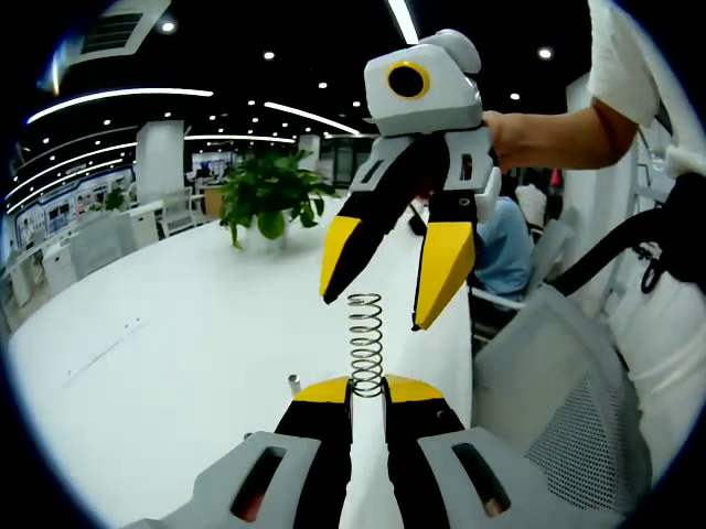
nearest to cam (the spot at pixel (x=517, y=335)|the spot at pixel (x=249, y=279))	The spot at pixel (x=517, y=335)
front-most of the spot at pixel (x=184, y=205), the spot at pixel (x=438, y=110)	The spot at pixel (x=438, y=110)
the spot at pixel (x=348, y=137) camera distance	213.3 inches
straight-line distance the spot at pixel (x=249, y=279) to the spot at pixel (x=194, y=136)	241.2 inches
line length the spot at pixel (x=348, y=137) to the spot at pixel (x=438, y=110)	247.6 inches
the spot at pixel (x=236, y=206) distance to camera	22.1 inches
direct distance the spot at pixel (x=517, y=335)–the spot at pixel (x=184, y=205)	127.2 inches
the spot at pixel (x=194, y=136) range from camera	155.7 inches
